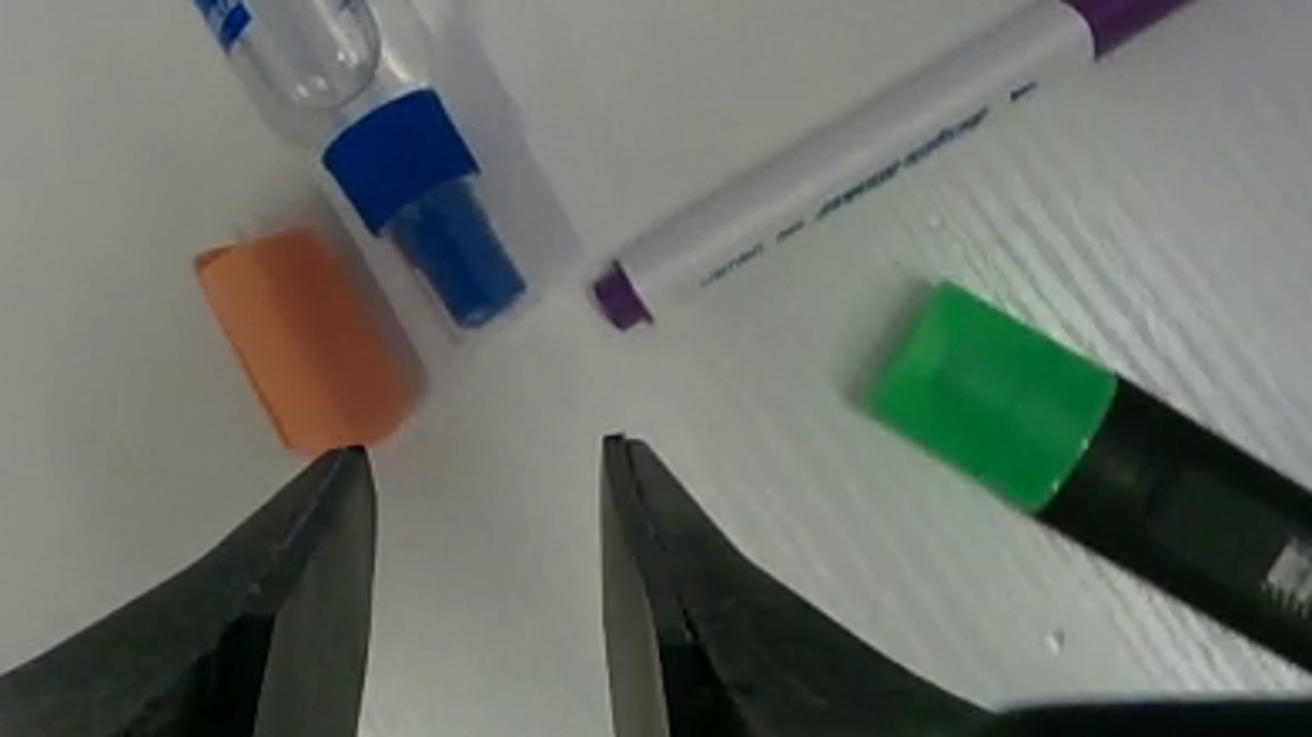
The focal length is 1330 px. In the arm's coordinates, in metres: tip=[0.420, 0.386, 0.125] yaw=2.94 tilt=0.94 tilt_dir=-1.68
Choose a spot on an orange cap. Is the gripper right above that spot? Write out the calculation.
Orange cap: pixel (329, 373)
Spot straight below the gripper: (568, 437)
Gap right in the picture ≈ -0.039 m
Gap up in the picture ≈ 0.012 m
Picture right, in the arm's axes = (cos(yaw), sin(yaw)) = (cos(2.94), sin(2.94)) = (-0.980, 0.200)
Picture up, in the arm's axes = (-sin(yaw), cos(yaw)) = (-0.200, -0.980)
Move = gap right * picture right + gap up * picture up = -0.039 * (-0.980, 0.200) + 0.012 * (-0.200, -0.980) = (0.036, -0.020) m
Goal = tip + move = (0.420, 0.386) + (0.036, -0.020) = (0.456, 0.366) m
Length of the move = sqrt(0.036^2 + (-0.020)^2) = 0.041 m
Lined up (within 0.02 m)? 0.041 >= 0.02, so no
